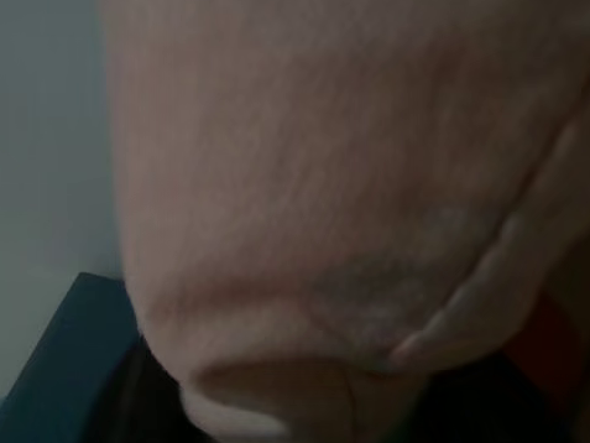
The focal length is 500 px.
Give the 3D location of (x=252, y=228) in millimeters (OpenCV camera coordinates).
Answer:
(-5, 1, 56)

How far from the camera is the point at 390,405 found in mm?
67

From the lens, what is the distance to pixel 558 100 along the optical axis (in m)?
0.063

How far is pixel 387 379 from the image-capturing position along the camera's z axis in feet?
0.211

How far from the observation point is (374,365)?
0.062 m

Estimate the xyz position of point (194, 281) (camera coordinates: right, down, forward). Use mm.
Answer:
(-12, 7, 59)

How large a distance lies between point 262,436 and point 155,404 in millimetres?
15

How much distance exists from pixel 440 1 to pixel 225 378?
51 millimetres

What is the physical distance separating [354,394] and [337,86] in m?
0.038

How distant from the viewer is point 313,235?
56 millimetres

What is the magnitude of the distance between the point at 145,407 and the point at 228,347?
0.015 meters

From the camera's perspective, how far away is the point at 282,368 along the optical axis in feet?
0.200

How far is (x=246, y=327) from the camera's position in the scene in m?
0.059

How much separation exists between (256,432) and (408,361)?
0.022 metres

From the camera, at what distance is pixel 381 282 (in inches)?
2.29

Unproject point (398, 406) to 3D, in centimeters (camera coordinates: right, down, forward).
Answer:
(1.4, 2.5, 6.8)

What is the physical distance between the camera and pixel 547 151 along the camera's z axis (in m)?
0.064
